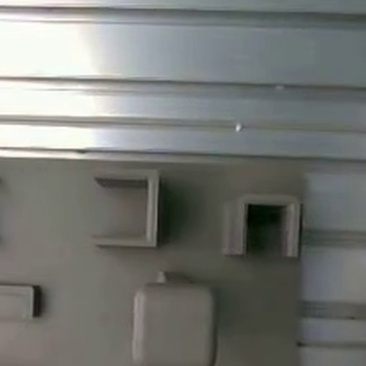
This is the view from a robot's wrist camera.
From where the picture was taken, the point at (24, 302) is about 14.1 inches away.
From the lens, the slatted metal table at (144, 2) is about 15.4 inches away.
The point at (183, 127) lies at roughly 15.2 inches from the camera.
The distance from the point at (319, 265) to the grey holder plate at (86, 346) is 5.3 inches.
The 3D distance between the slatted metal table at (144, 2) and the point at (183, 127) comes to 2.9 inches.
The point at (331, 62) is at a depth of 15.4 inches.
